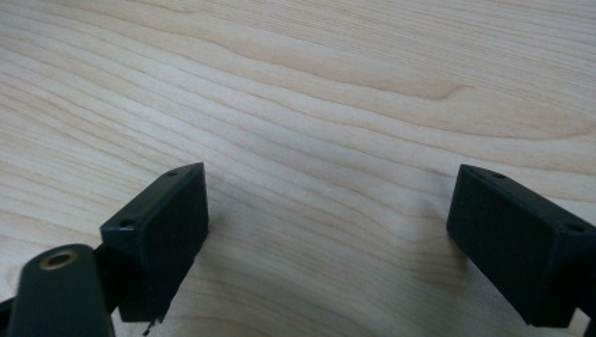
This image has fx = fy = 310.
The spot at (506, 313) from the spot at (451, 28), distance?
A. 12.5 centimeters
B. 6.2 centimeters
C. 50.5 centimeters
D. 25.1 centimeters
A.
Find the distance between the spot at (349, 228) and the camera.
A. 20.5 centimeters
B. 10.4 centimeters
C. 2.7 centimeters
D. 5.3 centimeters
B.
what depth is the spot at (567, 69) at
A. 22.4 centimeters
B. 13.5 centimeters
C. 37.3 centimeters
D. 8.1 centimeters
B.
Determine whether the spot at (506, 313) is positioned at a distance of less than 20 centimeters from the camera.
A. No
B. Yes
B.
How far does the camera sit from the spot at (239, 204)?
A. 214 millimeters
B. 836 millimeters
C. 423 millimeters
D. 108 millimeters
D.
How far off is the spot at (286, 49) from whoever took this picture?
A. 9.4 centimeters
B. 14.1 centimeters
B.
